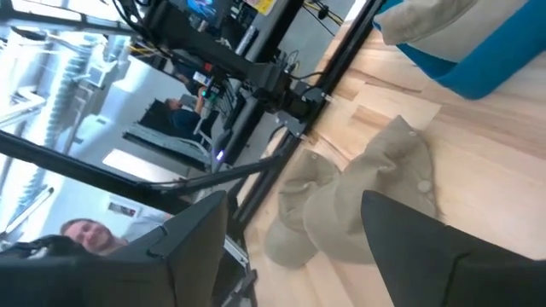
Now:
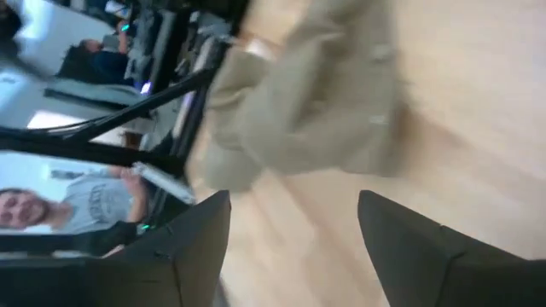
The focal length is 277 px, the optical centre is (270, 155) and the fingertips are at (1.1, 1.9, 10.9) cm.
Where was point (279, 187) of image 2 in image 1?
[330, 270]
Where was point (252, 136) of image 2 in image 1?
[315, 226]
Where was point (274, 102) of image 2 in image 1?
[337, 206]
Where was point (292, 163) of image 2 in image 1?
[346, 255]
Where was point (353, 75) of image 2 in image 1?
[401, 198]
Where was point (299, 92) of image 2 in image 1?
[359, 205]
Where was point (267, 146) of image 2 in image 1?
[326, 236]
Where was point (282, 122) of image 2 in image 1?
[343, 224]
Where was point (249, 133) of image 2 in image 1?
[312, 222]
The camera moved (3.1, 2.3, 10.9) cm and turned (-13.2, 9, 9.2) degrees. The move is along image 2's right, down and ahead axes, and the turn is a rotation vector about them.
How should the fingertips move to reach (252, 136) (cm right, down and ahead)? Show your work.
Match in image 1: (315, 226)
Lens distortion: small
Corrected for the turn = (315, 226) rotated by (13.2, -9, -9.2) degrees = (276, 156)
Parallax in x = 276 - 252 = 24 px
Pixels from centre = 276 - 270 = 6 px
Depth = (focal length * move right - pixels from centre * move ahead) / parallax = (277 * 3.1 - 6 * 10.9) / 24 = (858.7 - 65.4) / 24 = 793.3 / 24 = 33.1 cm
Right of the camera = (x - centre x) * depth / focal length = (252 - 270) * 33.1 / 277 = -2.2 cm
Down from the camera = (y - centre y) * depth / focal length = (136 - 155) * 33.1 / 277 = -2.3 cm
Offset = (right, down, depth) - fingertips = (-2.2, -2.3, 33.1) - (1.1, 1.9, 10.9) = (-3.3, -4.2, 22.2) cm
Would closing now pinch that exact spot? no
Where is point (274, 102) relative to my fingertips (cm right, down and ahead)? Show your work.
Match in image 1: (337, 206)
Lens distortion: small
Corrected for the turn = (337, 206) rotated by (13.2, -9, -9.2) degrees = (294, 134)
Parallax in y = 134 - 102 = 32 px
Pixels from centre = 134 - 155 = -21 px
Depth = (focal length * move down - pixels from centre * move ahead) / parallax = (277 * 2.3 - (-21) * 10.9) / 32 = (637.1 - (-228.9)) / 32 = 866 / 32 = 27.1 cm
Right of the camera = (x - centre x) * depth / focal length = (274 - 270) * 27.1 / 277 = 0.4 cm
Down from the camera = (y - centre y) * depth / focal length = (102 - 155) * 27.1 / 277 = -5.2 cm
Offset = (right, down, depth) - fingertips = (0.4, -5.2, 27.1) - (1.1, 1.9, 10.9) = (-0.7, -7.1, 16.2) cm
Would closing now pinch that exact spot? no
